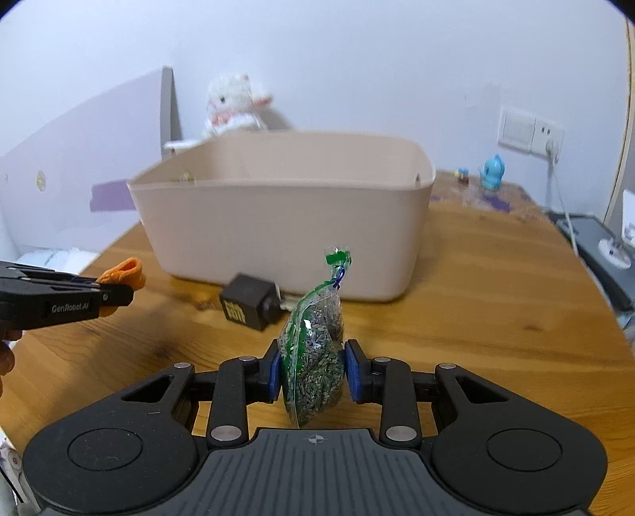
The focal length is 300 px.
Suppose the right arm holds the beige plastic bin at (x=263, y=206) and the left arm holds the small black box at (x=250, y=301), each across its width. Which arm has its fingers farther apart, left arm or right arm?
right arm
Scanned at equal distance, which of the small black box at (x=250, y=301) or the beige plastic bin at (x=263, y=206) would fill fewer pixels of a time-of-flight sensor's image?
the small black box
